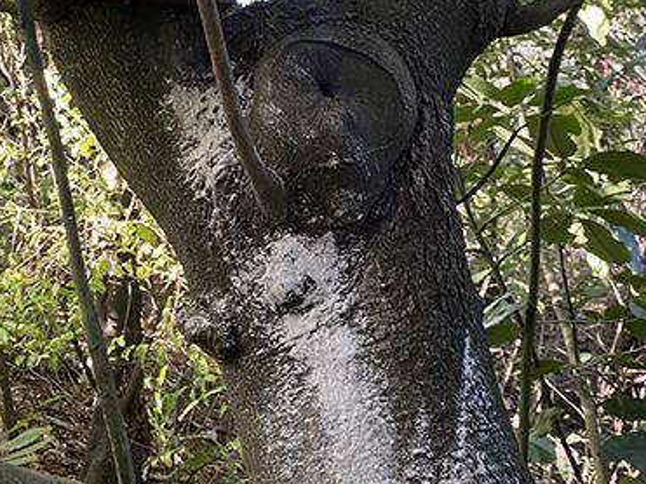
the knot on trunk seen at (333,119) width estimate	11.2 centimeters
